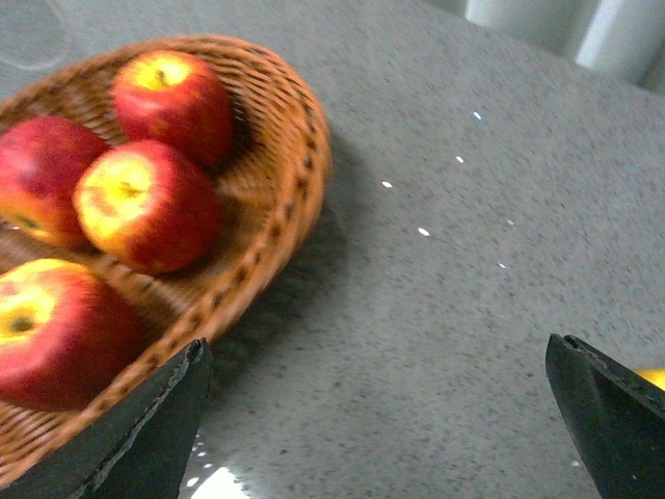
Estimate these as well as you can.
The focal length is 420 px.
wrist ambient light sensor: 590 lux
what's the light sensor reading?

590 lux

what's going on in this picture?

a wicker basket of red and yellow apples sits on a speckled grey surface, with two dark gripper fingers poking in at the bottom.

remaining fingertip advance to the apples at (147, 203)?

12.1 cm more.

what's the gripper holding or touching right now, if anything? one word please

nothing

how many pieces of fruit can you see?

there are four.

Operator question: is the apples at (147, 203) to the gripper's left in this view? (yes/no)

Yes

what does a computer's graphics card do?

it handles drawing the images that show up on the screen.

